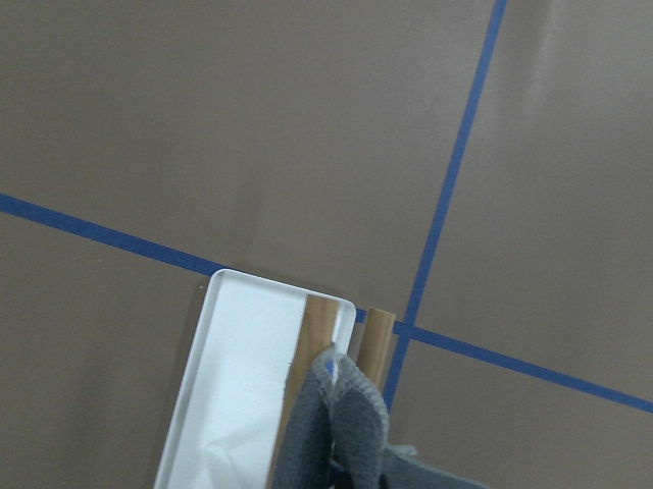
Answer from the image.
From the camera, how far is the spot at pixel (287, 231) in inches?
13.1 inches
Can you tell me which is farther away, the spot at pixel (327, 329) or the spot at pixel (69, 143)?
the spot at pixel (69, 143)
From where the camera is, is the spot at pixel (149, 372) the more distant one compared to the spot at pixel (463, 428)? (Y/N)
N
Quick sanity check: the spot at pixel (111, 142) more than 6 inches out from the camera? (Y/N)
Y
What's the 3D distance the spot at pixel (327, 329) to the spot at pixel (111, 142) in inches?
7.7 inches
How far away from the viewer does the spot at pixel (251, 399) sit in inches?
12.8 inches
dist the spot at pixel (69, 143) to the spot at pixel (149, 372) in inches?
5.9 inches
